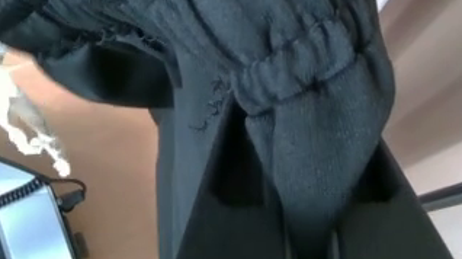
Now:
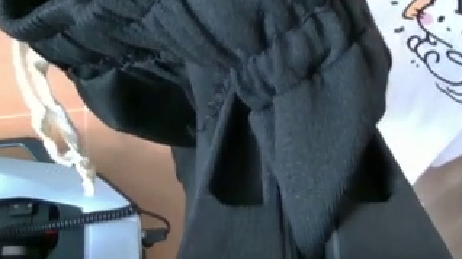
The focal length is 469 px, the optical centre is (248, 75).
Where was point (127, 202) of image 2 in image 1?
[31, 176]
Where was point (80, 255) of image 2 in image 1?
out of view
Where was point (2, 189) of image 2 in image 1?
out of view
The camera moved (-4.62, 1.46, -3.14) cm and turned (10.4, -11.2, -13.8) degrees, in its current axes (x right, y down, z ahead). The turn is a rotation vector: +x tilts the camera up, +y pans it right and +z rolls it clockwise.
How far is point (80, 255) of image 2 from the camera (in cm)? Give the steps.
Match in image 1: out of view, so can't triangulate
Depth ≈ 87.9 cm
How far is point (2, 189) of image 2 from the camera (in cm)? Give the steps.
Match in image 1: out of view, so can't triangulate
Depth ≈ 92.5 cm
